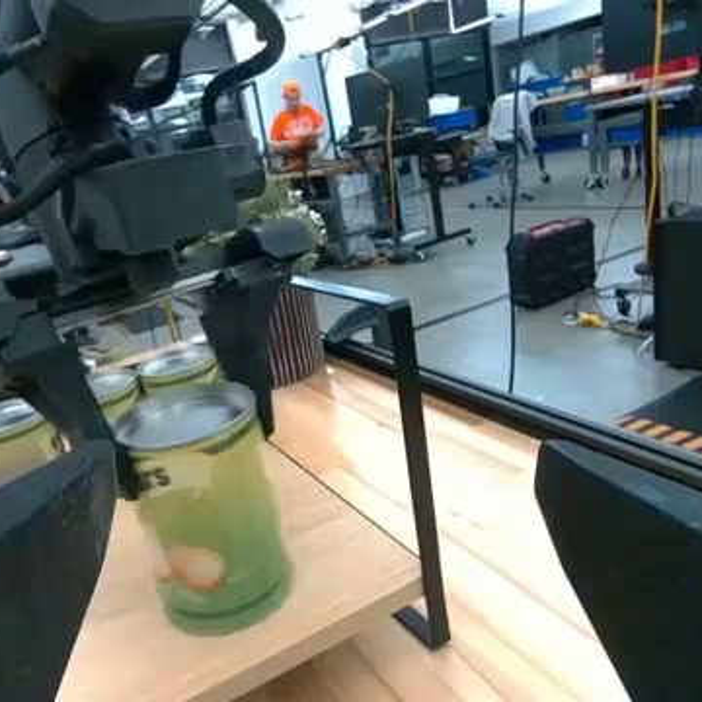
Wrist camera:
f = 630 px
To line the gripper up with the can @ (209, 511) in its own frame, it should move 4 cm left and 11 cm down.
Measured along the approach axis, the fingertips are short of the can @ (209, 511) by 14 cm.
